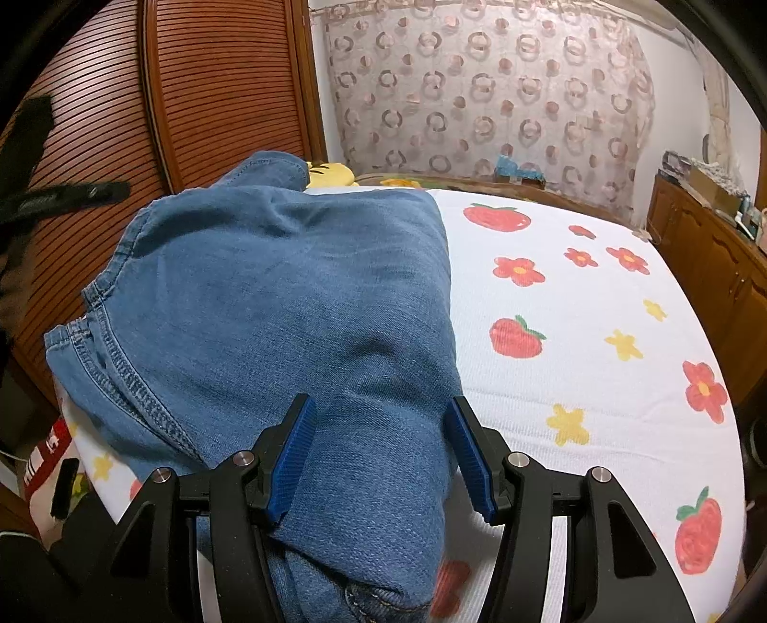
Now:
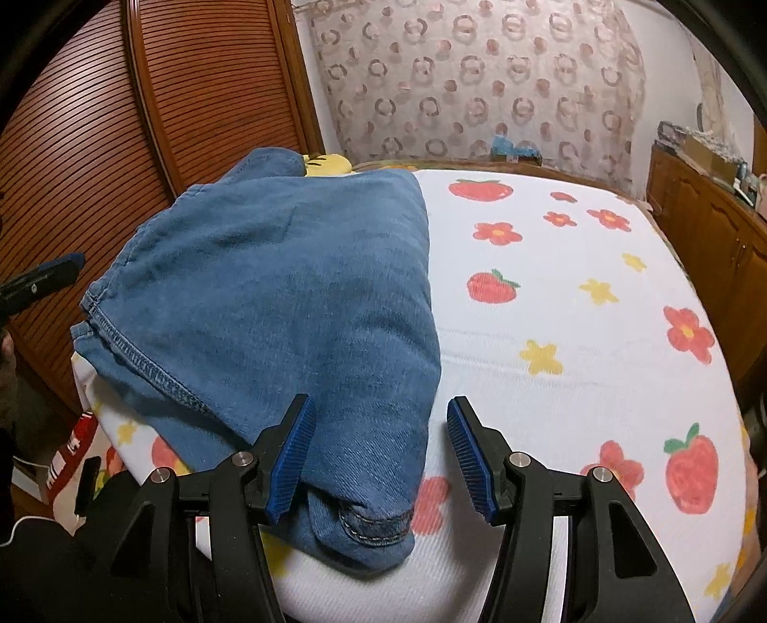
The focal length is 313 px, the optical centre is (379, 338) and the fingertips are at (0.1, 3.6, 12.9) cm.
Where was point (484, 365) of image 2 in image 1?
[510, 434]
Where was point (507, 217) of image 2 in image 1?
[528, 252]
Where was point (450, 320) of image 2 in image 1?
[473, 377]
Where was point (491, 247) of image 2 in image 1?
[513, 287]
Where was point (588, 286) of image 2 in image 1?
[614, 339]
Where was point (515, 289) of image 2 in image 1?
[541, 341]
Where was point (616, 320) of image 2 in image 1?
[640, 379]
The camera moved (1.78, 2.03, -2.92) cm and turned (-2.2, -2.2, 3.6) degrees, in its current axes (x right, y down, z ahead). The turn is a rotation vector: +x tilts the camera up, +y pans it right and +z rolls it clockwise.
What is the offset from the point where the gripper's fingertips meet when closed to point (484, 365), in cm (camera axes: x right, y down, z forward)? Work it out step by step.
In image 1: (510, 434)
Lens distortion: too large to triangulate
Depth: about 16.4 cm
Right of the camera: about 5.7 cm
Down from the camera: about 1.5 cm
From the fingertips = (right, down, depth) - fingertips = (5.7, 1.5, 16.4) - (0.1, 3.6, 12.9) = (5.6, -2.1, 3.5) cm
Is that point where the fingertips would close? no
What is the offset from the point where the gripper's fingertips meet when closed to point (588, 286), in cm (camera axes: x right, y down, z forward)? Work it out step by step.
In image 1: (614, 339)
Lens distortion: too large to triangulate
Depth: about 19.3 cm
Right of the camera: about 15.6 cm
Down from the camera: about -3.9 cm
From the fingertips = (right, down, depth) - fingertips = (15.6, -3.9, 19.3) - (0.1, 3.6, 12.9) = (15.5, -7.5, 6.4) cm
Is that point where the fingertips would close? no
